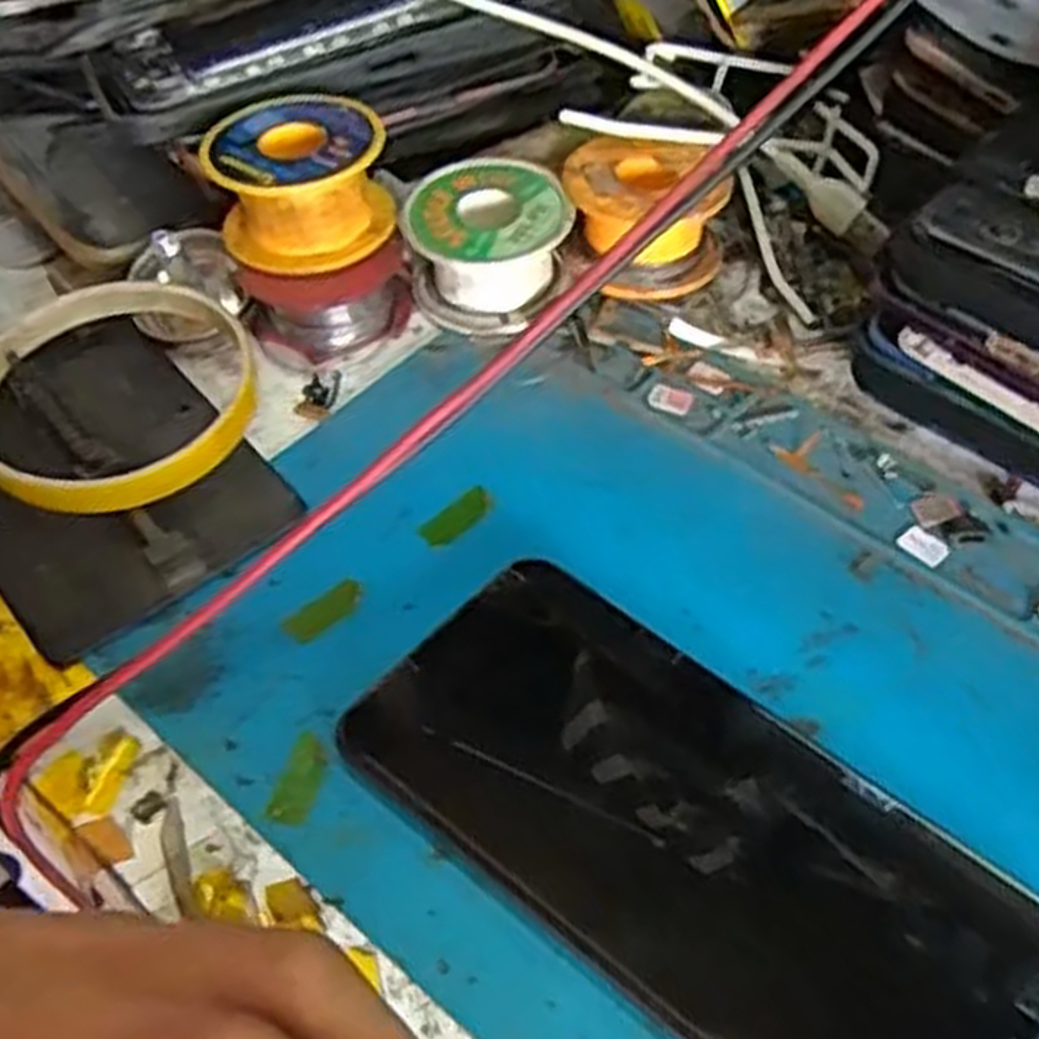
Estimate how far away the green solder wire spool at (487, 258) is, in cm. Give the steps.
Edge pixels: (487, 157), (487, 337)
Actual size: about 5.8 cm
Size in pixels = 337 - 157 = 180 px
Focal length: about 1140 px
Distance = focal length * actual size / size in pixels = 1140 * 5.8 / 180 = 36.7 cm
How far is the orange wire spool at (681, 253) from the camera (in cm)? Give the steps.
Edge pixels: (562, 185), (732, 185)
Actual size: about 5.5 cm
Size in pixels = 732 - 562 = 170 px
Distance = focal length * actual size / size in pixels = 1140 * 5.5 / 170 = 36.9 cm
